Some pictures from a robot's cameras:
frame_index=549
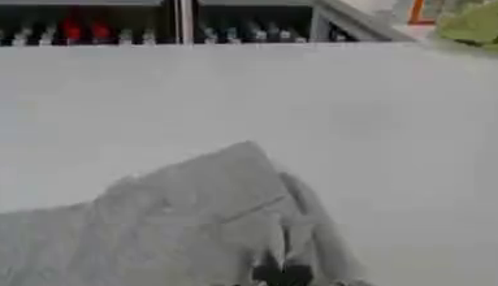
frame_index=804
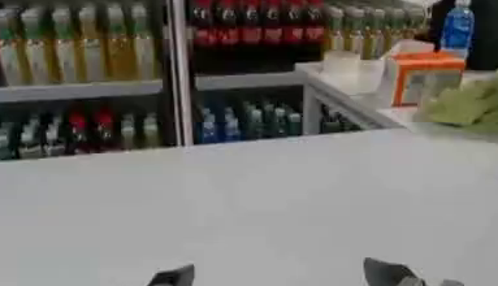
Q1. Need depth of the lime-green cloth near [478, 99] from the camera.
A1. ~28.5 inches

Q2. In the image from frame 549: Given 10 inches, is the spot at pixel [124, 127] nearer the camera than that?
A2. No

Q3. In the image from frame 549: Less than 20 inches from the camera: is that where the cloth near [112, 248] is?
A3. Yes

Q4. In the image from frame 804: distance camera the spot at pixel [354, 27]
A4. ~57.4 inches

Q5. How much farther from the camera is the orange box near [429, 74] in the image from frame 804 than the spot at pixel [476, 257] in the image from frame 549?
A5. 23.2 inches

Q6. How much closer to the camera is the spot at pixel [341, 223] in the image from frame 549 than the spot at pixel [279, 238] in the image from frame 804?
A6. 5.2 inches

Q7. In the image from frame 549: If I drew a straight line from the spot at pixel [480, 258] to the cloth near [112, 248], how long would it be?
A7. ~8.7 inches

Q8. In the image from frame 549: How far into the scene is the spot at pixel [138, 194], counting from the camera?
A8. ~11.0 inches

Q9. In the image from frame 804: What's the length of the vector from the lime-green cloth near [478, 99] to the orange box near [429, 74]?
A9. ~5.5 inches

